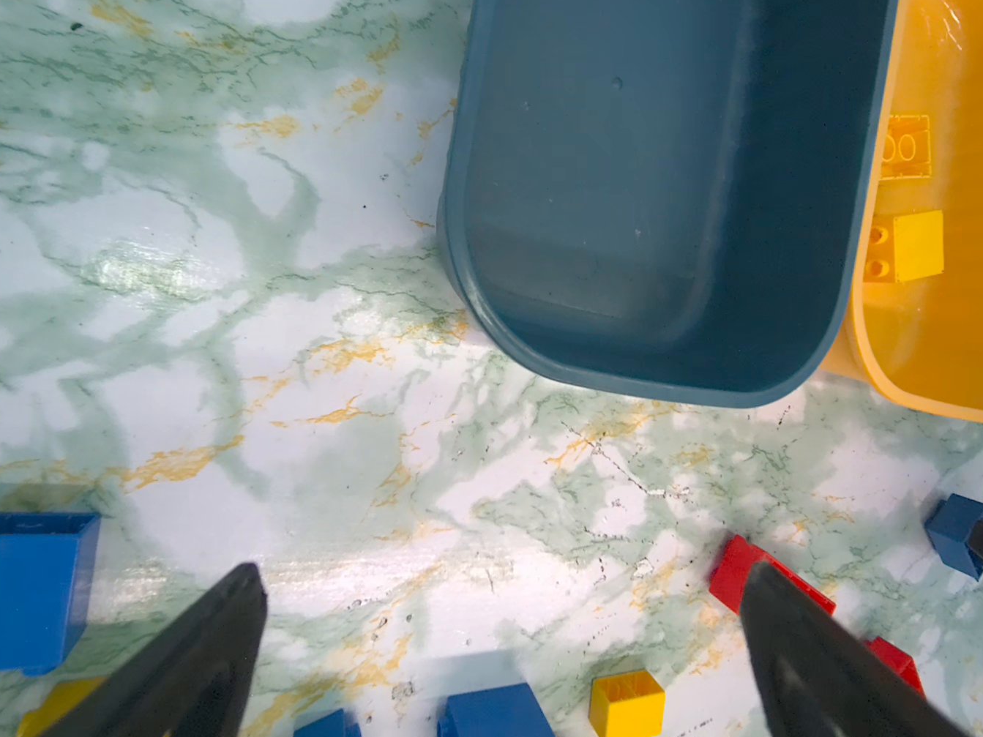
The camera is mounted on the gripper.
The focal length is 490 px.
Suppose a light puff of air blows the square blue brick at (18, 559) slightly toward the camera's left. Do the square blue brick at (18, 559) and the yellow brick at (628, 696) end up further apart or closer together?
Further apart
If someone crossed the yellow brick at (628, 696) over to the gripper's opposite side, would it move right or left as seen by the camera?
Left
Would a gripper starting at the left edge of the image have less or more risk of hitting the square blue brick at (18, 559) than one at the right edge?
More
